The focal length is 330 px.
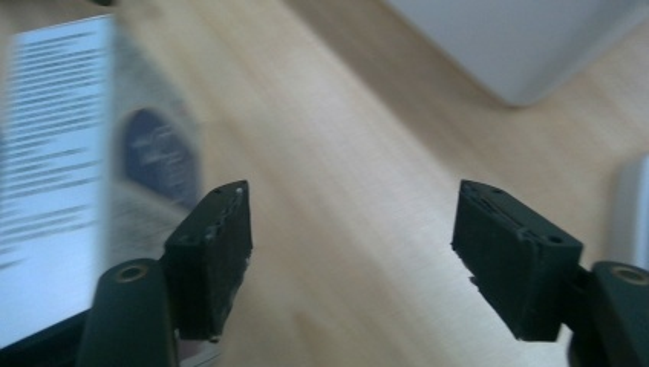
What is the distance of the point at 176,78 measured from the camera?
0.227 m

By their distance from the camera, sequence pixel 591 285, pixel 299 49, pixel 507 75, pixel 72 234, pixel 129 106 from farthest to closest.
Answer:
pixel 299 49 > pixel 507 75 > pixel 129 106 > pixel 72 234 > pixel 591 285

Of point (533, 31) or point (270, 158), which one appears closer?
point (533, 31)

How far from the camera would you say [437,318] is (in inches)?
6.55

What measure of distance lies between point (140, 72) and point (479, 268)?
16.3cm

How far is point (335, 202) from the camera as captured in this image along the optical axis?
0.189 meters

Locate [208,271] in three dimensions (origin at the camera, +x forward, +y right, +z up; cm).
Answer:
(7.0, -2.4, -1.9)

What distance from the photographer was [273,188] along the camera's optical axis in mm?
195

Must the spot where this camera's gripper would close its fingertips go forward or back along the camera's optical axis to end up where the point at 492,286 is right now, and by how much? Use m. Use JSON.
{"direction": "back", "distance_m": 0.030}

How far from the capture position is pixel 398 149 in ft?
0.643

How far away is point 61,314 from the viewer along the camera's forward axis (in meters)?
0.093

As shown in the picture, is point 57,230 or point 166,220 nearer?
point 57,230

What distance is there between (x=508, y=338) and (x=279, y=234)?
0.127 metres

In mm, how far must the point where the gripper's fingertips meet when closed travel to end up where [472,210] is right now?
38

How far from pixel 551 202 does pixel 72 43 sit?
0.238 metres

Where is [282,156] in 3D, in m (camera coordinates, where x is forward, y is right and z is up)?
(0.201, -0.025, 0.016)

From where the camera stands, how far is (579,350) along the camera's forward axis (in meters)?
0.066

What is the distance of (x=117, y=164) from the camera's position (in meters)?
0.120

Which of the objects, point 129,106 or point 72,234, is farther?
point 129,106

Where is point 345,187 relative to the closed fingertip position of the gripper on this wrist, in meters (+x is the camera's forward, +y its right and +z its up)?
(0.079, 0.003, 0.004)

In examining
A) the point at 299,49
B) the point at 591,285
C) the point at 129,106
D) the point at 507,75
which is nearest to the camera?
the point at 591,285

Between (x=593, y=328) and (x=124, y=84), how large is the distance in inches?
6.64

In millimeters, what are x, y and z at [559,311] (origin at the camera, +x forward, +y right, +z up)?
(70, 50, -27)

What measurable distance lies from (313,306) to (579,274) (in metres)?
0.129

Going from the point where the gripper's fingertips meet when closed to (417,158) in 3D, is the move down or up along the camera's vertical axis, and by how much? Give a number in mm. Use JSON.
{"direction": "up", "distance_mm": 21}

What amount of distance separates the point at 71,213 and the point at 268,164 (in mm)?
108

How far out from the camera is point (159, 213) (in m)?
0.141
